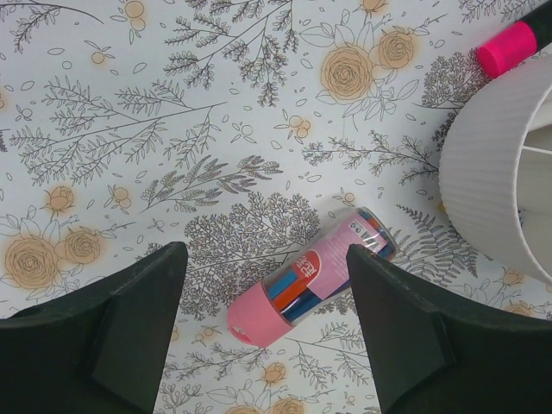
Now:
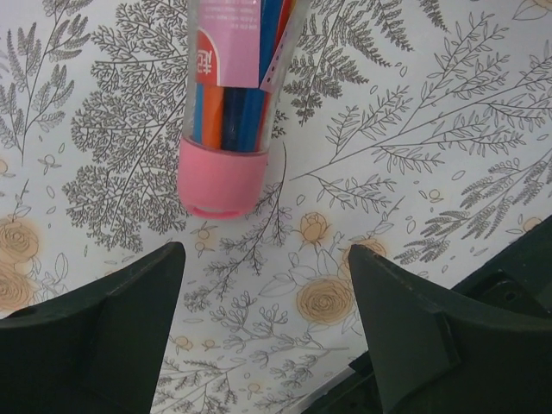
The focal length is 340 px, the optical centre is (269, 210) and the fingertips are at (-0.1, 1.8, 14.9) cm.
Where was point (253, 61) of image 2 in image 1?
[330, 289]
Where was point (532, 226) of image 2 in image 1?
out of view
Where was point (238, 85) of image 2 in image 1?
[315, 293]
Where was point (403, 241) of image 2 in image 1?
out of view
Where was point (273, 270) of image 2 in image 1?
[229, 383]
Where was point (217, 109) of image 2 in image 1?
[296, 294]
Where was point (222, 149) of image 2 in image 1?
[280, 311]
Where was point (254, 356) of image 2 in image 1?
out of view
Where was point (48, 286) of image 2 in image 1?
[68, 289]
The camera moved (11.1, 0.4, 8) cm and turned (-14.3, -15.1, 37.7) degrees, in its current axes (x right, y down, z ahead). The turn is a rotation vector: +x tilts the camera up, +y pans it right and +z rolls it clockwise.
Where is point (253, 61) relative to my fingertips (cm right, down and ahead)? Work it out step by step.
Match in image 1: (330, 289)
Lens distortion: small
Without the rotation = (330, 289) rotated by (14.3, 15.1, -37.7) degrees = (434, 123)
Shift in x = 434 − 253 = 181 px
Pixels from centre = 434 − 269 = 165 px
Depth = (focal length × move right − pixels from centre × move ahead) / shift = (340 × 11.1 − 165 × 8) / 181 = (3774 − 1320) / 181 = 2454 / 181 = 13.6 cm
Right of the camera = (x − centre x) × depth / focal length = (253 − 269) × 13.6 / 340 = -0.6 cm
Down from the camera = (y − centre y) × depth / focal length = (61 − 210) × 13.6 / 340 = -6.0 cm
Offset = (right, down, depth) − fingertips = (-0.6, -6.0, 13.6) − (-0.1, 1.8, 14.9) = (-0.5, -7.8, -1.3) cm
Would closing now pinch that exact spot? no
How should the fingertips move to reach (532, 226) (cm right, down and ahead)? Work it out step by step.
Match in image 1: out of view, so can't triangulate
Depth ≈ 20.6 cm
Right of the camera ≈ 16.2 cm
Down from the camera ≈ 1.0 cm
Offset = (right, down, depth) − fingertips = (16.2, 1.0, 20.6) − (-0.1, 1.8, 14.9) = (16.3, -0.8, 5.7) cm
Would closing now pinch that exact spot? no
